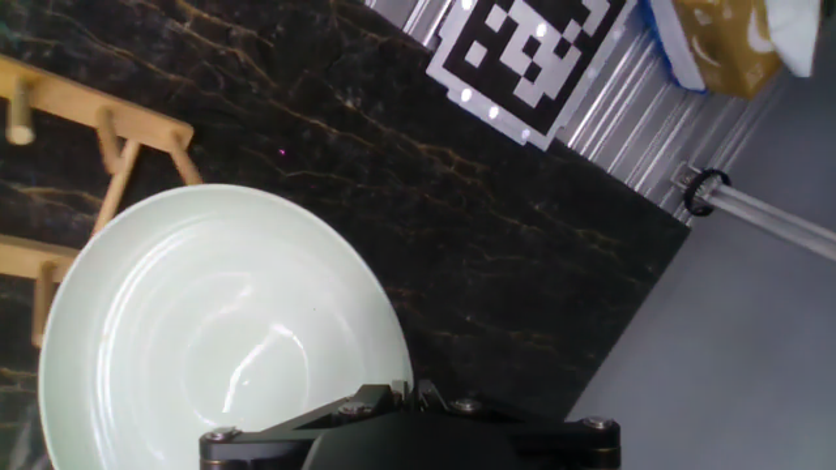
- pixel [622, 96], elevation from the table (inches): 0.0
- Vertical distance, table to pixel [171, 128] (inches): 0.6
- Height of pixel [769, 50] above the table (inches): 4.0
